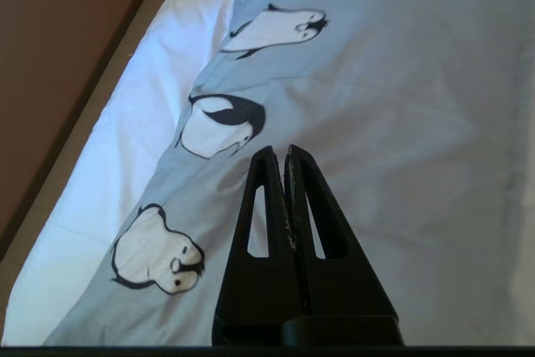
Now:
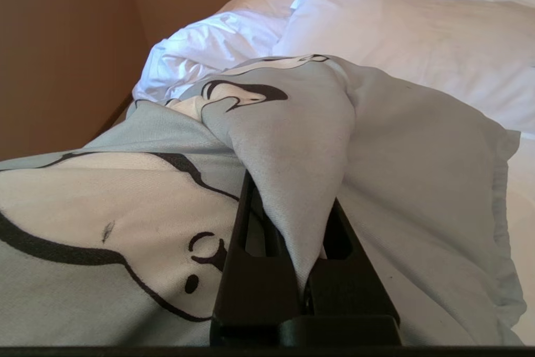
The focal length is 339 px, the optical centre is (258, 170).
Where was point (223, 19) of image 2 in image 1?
out of view
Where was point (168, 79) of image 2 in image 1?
out of view
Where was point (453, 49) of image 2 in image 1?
out of view
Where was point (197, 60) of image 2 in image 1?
out of view
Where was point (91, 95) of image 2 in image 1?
out of view
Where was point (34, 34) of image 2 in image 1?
out of view
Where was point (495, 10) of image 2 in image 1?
out of view
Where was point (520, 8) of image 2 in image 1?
out of view
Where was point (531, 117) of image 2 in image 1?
out of view
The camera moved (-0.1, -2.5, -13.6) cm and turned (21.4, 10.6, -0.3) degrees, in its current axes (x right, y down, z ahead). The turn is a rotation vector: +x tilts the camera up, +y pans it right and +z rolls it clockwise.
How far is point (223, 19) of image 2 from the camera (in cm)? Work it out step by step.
Match in image 1: out of view, so can't triangulate
Depth ≈ 102.9 cm
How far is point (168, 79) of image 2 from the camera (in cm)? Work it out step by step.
Match in image 1: out of view, so can't triangulate
Depth ≈ 104.2 cm
